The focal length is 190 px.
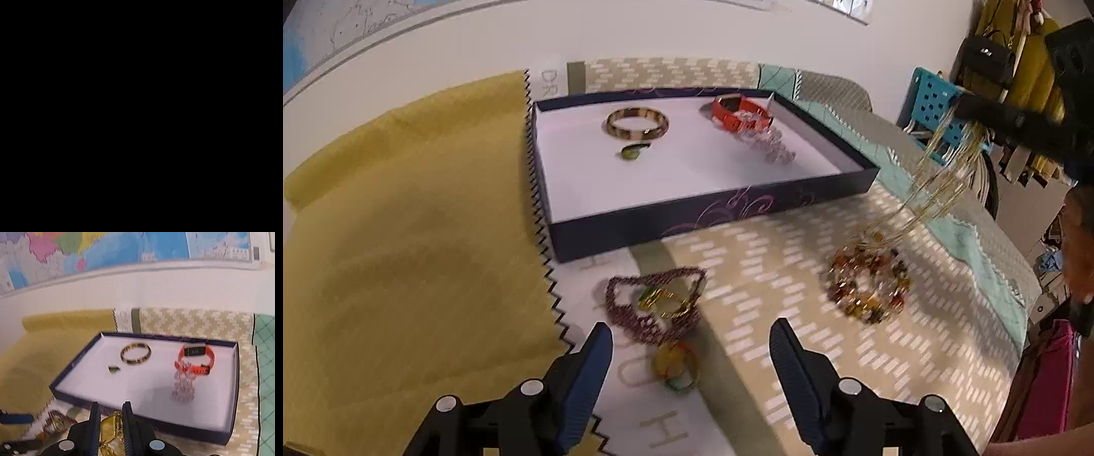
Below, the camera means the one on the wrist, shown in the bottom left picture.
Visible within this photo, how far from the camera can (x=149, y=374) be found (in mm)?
335

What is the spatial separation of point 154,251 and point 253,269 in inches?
8.45

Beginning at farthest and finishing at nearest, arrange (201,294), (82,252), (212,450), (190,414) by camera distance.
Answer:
(82,252)
(201,294)
(190,414)
(212,450)

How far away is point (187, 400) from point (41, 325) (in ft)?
1.84

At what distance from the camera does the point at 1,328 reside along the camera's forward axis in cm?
84.1

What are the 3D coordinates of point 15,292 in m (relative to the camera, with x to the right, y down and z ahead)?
(-0.467, -0.212, 0.633)

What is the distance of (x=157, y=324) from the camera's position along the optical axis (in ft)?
1.51

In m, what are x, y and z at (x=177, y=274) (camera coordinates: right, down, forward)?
(0.092, -0.151, 0.403)

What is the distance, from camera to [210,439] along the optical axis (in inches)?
8.08

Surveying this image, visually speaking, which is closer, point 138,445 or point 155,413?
point 138,445

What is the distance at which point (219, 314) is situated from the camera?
0.39 m

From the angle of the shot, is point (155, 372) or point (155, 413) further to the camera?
point (155, 372)

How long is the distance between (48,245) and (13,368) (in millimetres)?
363

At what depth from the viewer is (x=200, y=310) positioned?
41.2cm

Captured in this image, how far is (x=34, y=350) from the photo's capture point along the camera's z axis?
500 mm

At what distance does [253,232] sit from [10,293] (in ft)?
2.73

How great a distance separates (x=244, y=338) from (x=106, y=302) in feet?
1.18

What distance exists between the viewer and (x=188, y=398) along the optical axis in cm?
27.7

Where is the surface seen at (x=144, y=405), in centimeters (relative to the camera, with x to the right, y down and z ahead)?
(1.2, 9.1, 28.2)

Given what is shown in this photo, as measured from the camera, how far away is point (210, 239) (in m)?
0.33

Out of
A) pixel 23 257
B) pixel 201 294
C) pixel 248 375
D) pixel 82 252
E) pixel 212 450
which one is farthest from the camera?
pixel 23 257

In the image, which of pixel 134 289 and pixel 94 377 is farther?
pixel 134 289

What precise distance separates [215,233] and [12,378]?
0.56 meters
